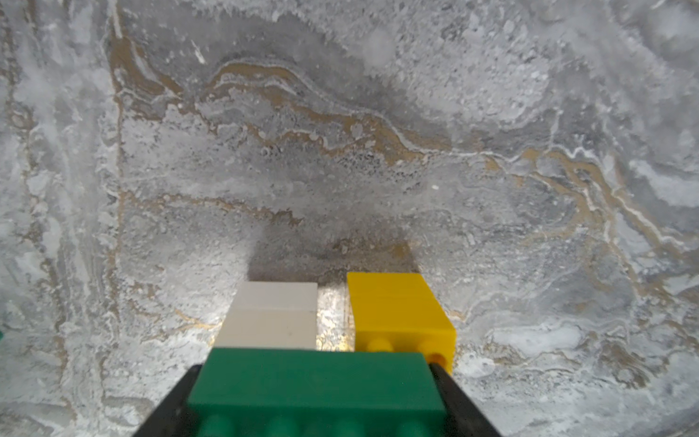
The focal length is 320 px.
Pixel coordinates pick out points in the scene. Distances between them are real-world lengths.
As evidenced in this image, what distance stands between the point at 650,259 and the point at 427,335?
11.4 centimetres

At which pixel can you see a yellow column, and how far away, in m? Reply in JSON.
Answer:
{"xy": [398, 314], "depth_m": 0.107}

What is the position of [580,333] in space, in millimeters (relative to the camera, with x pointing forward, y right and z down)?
(155, 102, 47)

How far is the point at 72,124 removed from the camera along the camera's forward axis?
4.42 inches

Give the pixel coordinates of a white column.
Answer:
[271,314]

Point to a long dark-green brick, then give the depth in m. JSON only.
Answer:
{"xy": [315, 416], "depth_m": 0.073}

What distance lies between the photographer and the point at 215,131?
0.387ft

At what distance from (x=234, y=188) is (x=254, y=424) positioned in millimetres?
80

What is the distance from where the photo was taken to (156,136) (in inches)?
4.58

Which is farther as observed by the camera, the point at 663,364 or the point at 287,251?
the point at 663,364

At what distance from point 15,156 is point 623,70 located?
0.237 meters

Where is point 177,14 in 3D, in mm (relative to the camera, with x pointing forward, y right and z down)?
(106, -63, -69)

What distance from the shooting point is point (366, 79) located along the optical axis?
118 mm

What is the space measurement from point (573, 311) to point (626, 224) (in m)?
0.040

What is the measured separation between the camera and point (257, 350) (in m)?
0.085

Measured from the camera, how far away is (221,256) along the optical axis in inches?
5.17

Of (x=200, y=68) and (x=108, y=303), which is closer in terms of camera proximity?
(x=200, y=68)

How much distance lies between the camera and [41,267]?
126mm

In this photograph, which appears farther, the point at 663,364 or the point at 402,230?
the point at 663,364

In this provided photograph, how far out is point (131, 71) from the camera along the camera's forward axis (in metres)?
0.109
